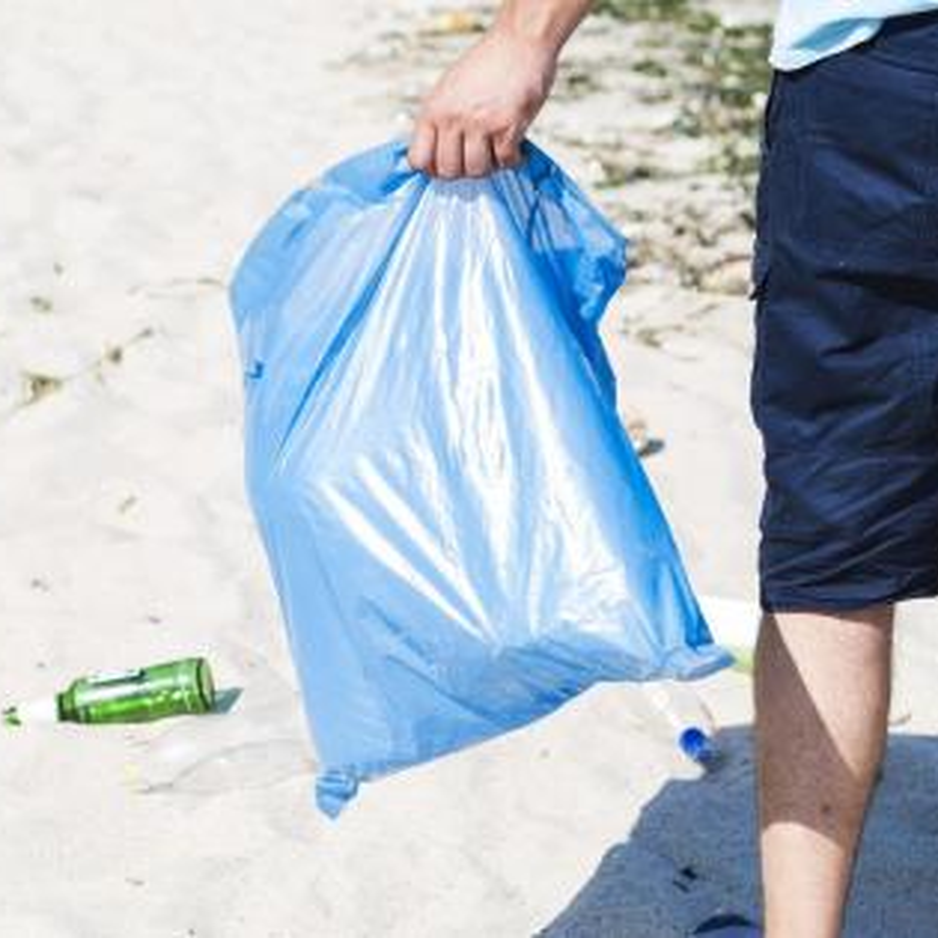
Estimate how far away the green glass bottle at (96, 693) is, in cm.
309.6
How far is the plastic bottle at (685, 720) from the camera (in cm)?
308.6
